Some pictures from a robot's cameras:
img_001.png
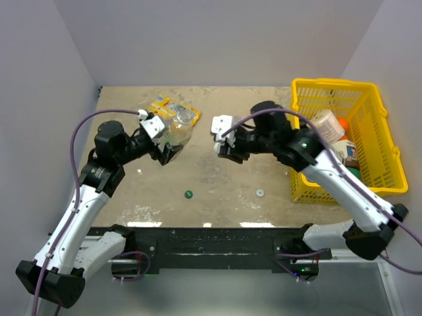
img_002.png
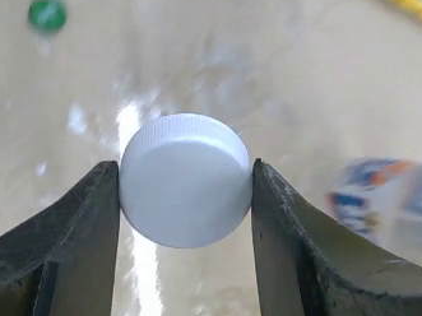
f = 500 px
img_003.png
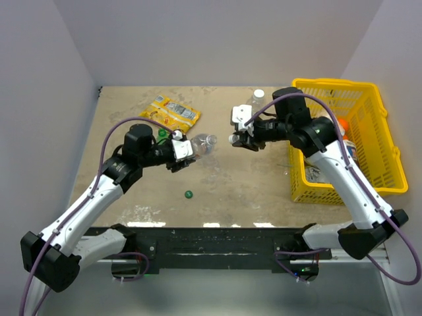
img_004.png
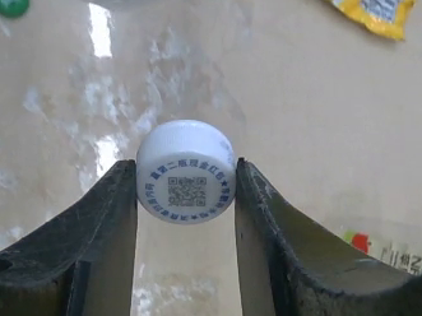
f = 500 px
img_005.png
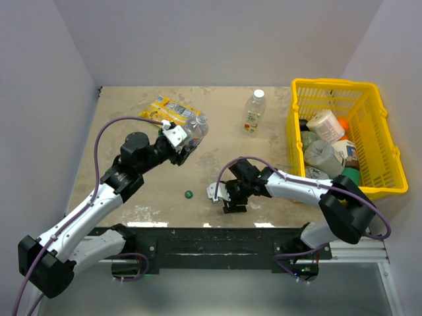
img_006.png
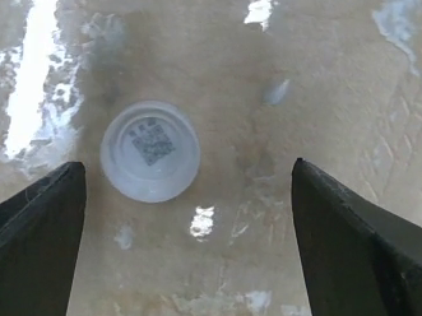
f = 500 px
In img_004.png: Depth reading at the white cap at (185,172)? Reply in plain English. About 0.141 m from the camera.
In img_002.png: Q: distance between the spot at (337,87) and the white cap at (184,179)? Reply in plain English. roughly 0.376 m
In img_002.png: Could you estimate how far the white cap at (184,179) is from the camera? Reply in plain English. About 0.138 m.
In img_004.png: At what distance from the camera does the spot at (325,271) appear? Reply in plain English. 0.073 m, roughly.
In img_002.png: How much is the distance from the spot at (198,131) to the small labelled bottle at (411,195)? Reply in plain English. 0.237 m
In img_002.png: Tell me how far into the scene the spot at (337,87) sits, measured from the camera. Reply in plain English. Approximately 0.483 m.
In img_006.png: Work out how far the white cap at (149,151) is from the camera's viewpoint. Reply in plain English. About 0.166 m.
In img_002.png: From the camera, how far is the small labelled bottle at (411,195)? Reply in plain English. Depth: 0.329 m.
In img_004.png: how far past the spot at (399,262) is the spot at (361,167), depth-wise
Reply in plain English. 0.136 m behind.
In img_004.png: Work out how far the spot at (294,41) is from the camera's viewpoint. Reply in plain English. It's about 0.513 m away.
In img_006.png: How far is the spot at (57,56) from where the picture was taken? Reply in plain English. Its depth is about 0.154 m.
